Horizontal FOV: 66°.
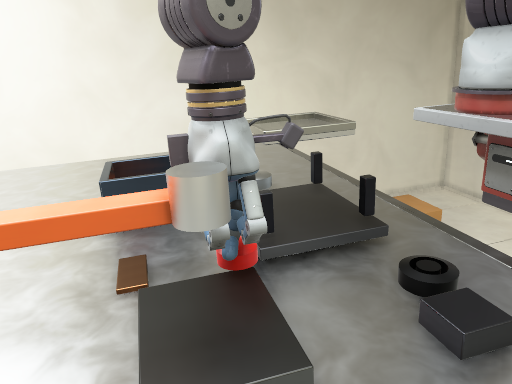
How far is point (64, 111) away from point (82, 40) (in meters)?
0.431

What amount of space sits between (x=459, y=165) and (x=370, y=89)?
0.987m

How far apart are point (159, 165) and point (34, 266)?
0.311 meters

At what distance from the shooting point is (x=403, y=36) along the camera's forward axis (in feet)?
9.337

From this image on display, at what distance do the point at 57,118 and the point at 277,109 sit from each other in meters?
1.406

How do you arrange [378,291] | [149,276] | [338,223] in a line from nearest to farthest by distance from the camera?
[378,291] < [149,276] < [338,223]

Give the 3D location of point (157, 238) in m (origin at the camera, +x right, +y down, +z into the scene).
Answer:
(-0.164, 0.078, 0.653)

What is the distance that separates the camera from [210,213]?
0.308m

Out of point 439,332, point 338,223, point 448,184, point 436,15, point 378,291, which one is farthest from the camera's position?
point 448,184

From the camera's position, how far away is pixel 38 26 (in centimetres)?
220.4

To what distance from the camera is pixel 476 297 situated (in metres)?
0.398

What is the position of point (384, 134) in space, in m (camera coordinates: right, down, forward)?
(0.997, -0.446, 3.038)

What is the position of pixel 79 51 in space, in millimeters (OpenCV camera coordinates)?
(-1035, -824, 2296)

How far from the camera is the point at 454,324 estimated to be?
0.361 meters

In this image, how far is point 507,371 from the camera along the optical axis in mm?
343

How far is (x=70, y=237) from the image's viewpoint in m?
0.308

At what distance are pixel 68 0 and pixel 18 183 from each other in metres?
1.633

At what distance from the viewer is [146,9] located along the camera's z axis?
2.331 meters

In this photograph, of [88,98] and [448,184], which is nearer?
[88,98]

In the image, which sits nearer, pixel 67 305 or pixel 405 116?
pixel 67 305

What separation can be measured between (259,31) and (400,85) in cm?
116.7

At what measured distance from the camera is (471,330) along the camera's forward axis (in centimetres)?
35.2

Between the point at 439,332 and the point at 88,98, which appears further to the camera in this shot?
the point at 88,98
